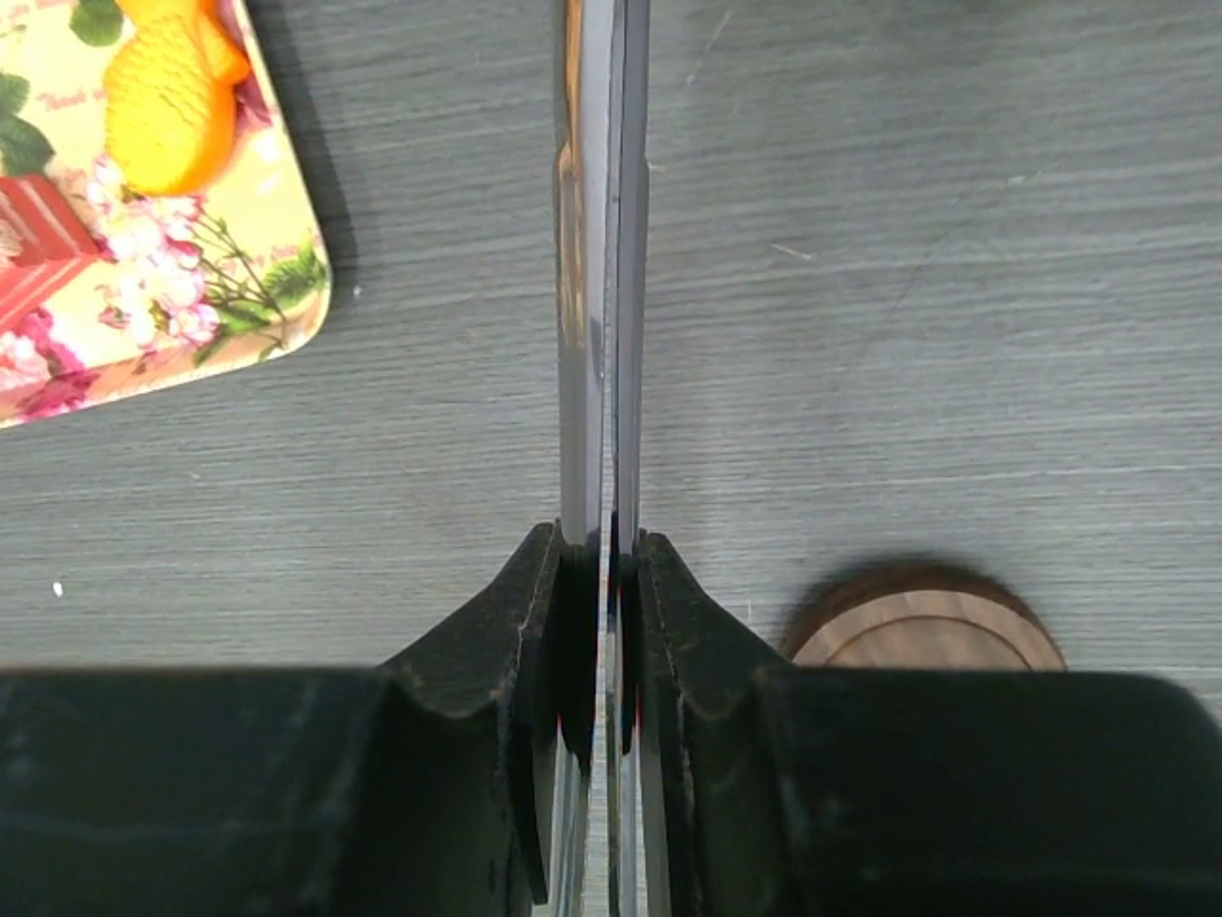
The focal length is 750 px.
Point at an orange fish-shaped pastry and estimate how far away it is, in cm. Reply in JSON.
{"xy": [172, 106], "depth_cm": 19.5}
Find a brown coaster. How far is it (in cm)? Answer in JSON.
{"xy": [892, 621], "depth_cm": 22.5}
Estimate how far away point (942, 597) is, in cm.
21.9
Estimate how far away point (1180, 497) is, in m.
0.218
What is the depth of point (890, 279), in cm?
20.8
